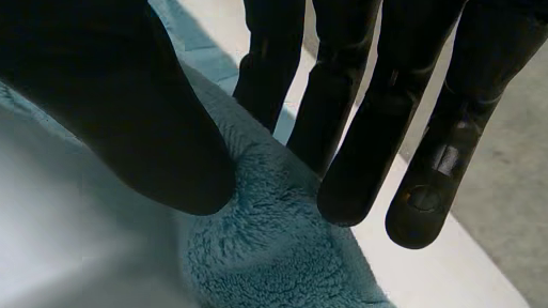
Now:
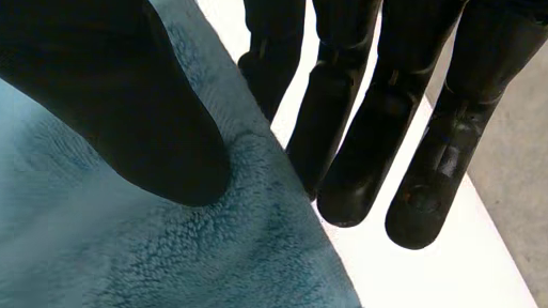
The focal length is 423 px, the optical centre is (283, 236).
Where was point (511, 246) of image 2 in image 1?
[464, 222]
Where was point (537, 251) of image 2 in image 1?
[488, 221]
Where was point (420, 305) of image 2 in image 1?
[410, 282]
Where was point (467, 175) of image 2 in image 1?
hidden
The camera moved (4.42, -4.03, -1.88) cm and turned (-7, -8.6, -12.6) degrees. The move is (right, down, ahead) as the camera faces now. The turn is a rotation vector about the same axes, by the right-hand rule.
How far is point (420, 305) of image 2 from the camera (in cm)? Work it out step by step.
Same point in image 1: (410, 282)
Lens distortion: small
With the camera's turn undone = (410, 282) rotated by (7, 8.6, 12.6) degrees = (473, 267)
Parallax in x = 473 - 420 = 53 px
Pixels from centre = 473 - 283 = 190 px
Depth = (focal length · move right - pixels from centre · move ahead) / parallax = (423 · 4.42 - 190 · (-1.88)) / 53 = (1869.66 - (-357.2)) / 53 = 2226.86 / 53 = 42.0 cm
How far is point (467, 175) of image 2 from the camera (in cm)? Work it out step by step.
Same point in image 1: hidden, so can't triangulate
Depth by eye ≈ 63.6 cm
